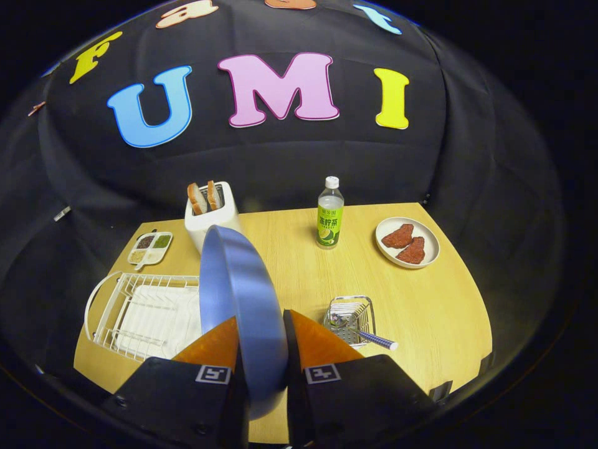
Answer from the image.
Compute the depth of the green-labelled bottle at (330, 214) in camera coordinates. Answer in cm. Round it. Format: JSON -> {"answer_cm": 44}
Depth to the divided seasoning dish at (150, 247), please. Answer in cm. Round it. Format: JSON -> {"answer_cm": 50}
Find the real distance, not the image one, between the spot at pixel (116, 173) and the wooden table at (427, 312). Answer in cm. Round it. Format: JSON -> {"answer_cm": 108}
